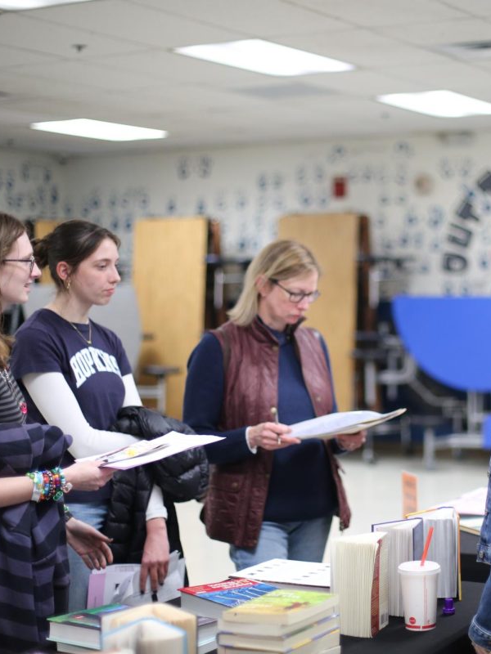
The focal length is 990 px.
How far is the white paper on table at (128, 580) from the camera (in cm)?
239.6
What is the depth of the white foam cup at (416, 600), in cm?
205.5
